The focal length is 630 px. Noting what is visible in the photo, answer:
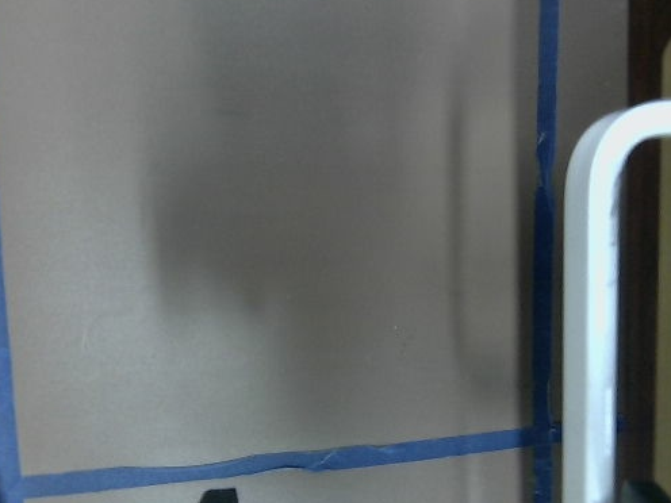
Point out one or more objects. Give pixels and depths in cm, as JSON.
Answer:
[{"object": "handle", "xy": [590, 354], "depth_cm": 18.7}]

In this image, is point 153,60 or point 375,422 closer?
point 153,60

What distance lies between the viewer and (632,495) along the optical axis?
13.3 cm

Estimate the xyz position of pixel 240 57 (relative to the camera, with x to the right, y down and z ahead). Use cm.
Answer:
(-4.0, -8.1, 26.8)

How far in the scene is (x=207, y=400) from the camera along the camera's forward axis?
0.912 feet

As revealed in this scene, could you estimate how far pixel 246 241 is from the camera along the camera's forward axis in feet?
0.90

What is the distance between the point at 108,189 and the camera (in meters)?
0.26

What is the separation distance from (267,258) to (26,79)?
0.12 meters

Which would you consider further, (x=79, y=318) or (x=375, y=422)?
(x=375, y=422)

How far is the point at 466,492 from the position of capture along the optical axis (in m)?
0.30

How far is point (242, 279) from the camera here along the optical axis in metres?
0.28

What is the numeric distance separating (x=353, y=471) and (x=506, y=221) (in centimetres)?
13.9

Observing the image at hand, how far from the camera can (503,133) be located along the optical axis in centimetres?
29.0

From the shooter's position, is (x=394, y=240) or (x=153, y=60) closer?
(x=153, y=60)

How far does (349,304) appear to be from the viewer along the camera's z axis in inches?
11.23

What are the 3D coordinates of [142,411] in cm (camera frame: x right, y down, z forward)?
(-8.3, 6.9, 27.4)

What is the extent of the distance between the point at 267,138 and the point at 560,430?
0.666 ft

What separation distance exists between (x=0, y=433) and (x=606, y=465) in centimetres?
23.5
